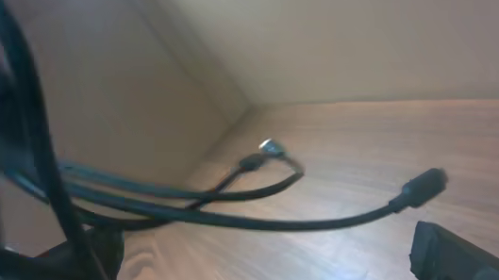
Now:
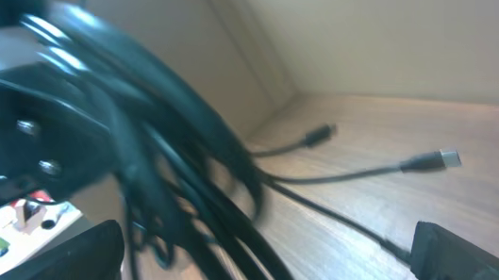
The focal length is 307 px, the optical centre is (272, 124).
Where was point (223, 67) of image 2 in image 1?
[171, 88]
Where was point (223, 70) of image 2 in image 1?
[171, 91]
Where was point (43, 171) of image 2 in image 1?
moved
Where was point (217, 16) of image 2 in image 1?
[160, 38]
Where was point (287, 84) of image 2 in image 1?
[238, 99]
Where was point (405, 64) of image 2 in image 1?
[346, 69]
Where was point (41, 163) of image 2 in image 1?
moved
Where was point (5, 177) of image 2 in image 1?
moved
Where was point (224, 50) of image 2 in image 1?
[170, 71]
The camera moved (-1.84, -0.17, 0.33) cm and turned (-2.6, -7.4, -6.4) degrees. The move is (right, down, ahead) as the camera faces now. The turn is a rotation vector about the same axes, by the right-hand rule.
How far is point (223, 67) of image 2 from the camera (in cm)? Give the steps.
Match in image 1: (171, 88)
Lens distortion: small
Without the rotation = (171, 88) rotated by (2.6, 7.4, 6.4) degrees = (218, 67)
Parallax in x = 218 - 223 = -5 px, too small to triangulate
Depth by eye ~ 101.1 cm
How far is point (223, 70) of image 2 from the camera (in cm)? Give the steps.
Match in image 1: (171, 91)
Lens distortion: small
Without the rotation = (171, 91) rotated by (2.6, 7.4, 6.4) degrees = (218, 70)
Parallax in x = 218 - 223 = -5 px, too small to triangulate
Depth by eye ~ 101.2 cm
